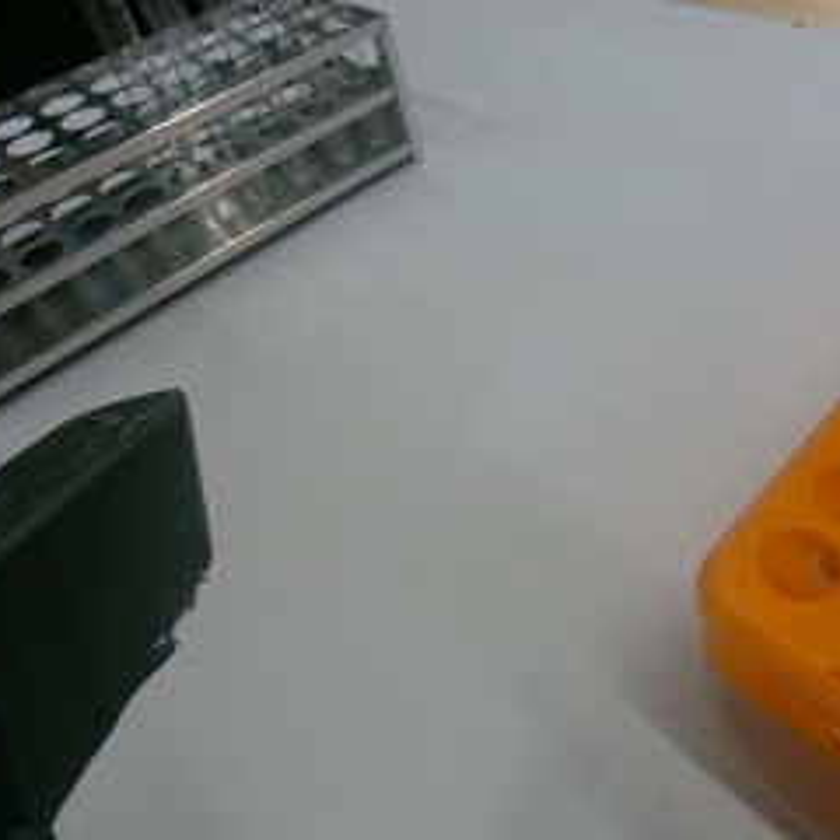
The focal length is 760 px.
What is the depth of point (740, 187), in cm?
33.9
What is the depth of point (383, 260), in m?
0.340
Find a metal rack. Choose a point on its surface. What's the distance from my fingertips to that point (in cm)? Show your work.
Where the fingertips would meet: pixel (583, 478), depth: about 11.2 cm
Metal rack: pixel (271, 117), depth: about 34.2 cm
Ahead = object depth - fingertip depth = 34.2 - 11.2 = 23.0 cm
Right of the fingertips: about -12.2 cm
Down from the fingertips: about -14.6 cm
Straight-line distance = sqrt(ahead^2 + right^2 + down^2) = sqrt(23.0^2 + (-12.2)^2 + (-14.6)^2) = 29.8 cm
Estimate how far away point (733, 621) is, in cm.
15.8
